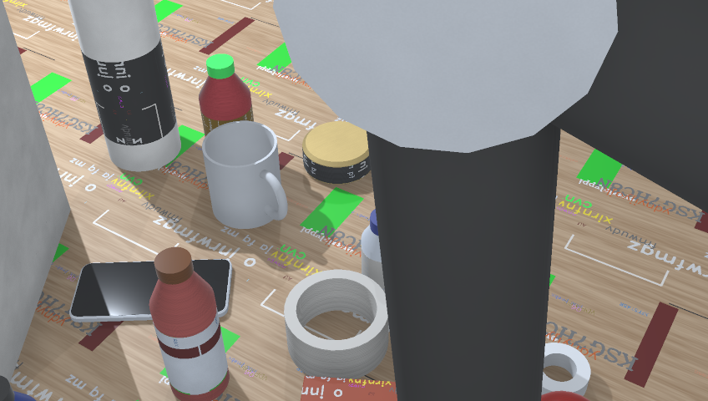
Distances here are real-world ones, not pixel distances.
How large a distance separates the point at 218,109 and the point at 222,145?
0.136 ft

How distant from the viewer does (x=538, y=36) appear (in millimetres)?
267

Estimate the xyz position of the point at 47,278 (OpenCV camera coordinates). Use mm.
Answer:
(-324, 82, 900)

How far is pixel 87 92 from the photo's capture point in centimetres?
115.0

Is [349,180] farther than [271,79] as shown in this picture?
No

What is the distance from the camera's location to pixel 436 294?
383 millimetres

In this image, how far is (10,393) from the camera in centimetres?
63.9

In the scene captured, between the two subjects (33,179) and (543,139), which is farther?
(33,179)

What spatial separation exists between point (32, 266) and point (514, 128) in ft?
2.272

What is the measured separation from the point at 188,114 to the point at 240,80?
179 mm

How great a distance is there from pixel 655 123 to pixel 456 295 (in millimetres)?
121

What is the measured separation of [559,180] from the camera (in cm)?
100.3

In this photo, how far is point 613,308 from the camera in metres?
0.859

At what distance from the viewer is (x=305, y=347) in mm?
777

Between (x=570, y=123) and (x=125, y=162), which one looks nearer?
(x=570, y=123)

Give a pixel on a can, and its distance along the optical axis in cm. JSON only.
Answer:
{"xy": [336, 153], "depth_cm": 99.2}

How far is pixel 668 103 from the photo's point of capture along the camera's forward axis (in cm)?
29.7

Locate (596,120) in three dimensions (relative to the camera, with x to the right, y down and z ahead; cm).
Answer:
(8.8, -2.9, 30.9)
